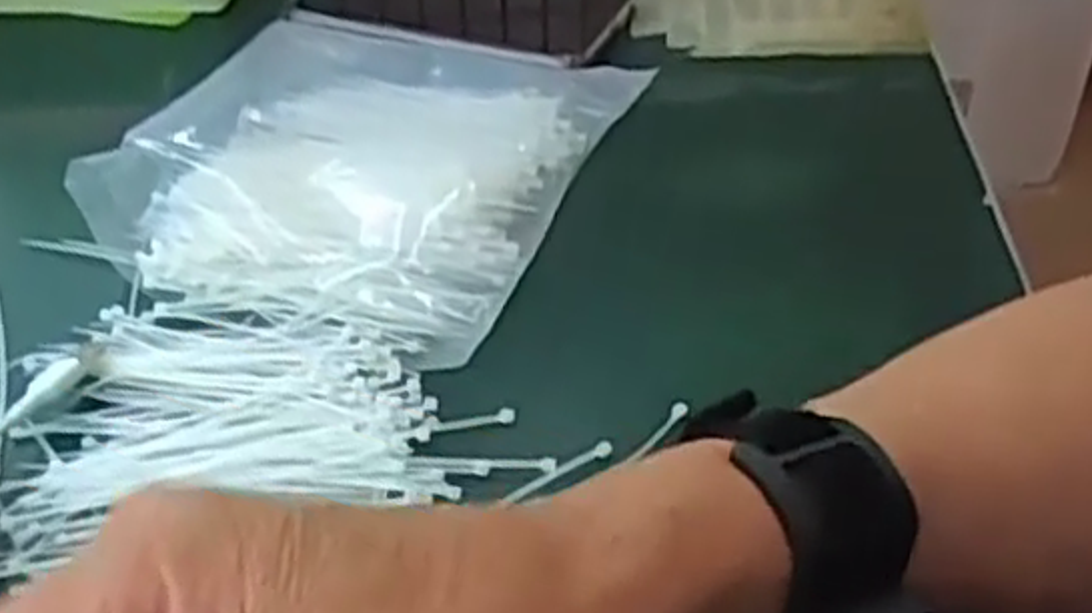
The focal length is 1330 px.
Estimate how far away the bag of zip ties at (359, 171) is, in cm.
55.5
